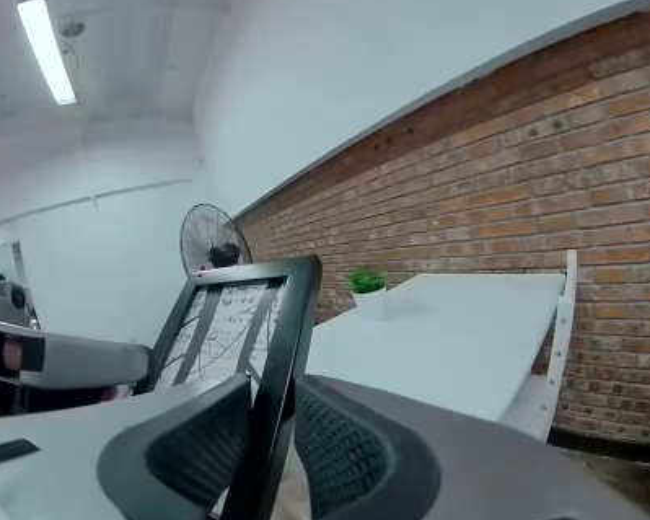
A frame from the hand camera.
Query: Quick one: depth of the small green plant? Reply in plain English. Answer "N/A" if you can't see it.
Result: 0.76m, roughly.
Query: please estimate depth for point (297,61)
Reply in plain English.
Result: Depth: 1.16m.
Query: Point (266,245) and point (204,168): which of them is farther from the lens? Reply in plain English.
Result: Point (204,168), by depth.
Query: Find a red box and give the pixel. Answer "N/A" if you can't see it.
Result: N/A
